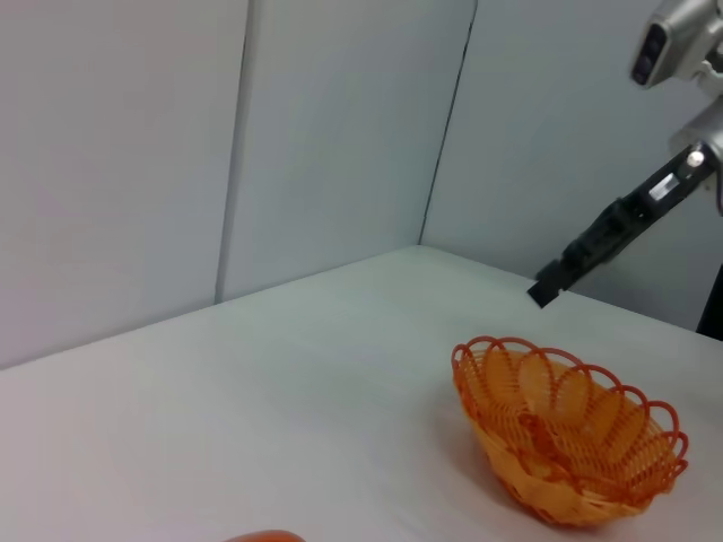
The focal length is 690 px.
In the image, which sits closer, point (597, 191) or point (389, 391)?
point (389, 391)

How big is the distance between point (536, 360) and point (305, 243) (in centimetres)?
26.6

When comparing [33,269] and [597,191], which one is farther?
[597,191]

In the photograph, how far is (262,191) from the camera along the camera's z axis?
0.578 m

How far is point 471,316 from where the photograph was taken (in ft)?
2.215

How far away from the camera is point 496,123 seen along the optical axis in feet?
2.729

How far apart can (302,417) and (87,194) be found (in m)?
0.192

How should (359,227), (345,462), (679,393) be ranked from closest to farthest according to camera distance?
(345,462)
(679,393)
(359,227)

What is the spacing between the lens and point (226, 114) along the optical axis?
508 millimetres

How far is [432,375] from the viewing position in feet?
1.737

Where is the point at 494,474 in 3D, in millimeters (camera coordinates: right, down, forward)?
(84, 120, 412)

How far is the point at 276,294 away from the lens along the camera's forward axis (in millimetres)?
631

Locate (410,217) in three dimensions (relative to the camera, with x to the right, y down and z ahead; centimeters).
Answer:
(7.1, -7.1, 85.8)

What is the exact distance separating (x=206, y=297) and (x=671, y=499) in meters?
0.366

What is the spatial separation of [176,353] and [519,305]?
396 millimetres

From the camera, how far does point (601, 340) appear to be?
2.231ft

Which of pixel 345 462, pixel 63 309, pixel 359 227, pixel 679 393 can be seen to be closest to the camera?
pixel 345 462

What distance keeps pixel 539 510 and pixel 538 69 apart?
0.571 metres

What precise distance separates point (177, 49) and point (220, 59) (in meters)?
0.041

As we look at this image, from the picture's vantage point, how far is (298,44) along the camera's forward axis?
1.799 feet

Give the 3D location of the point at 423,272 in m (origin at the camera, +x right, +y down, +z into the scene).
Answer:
(0.079, -0.002, 0.789)

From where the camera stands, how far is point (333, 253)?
72.3cm

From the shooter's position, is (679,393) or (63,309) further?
(679,393)
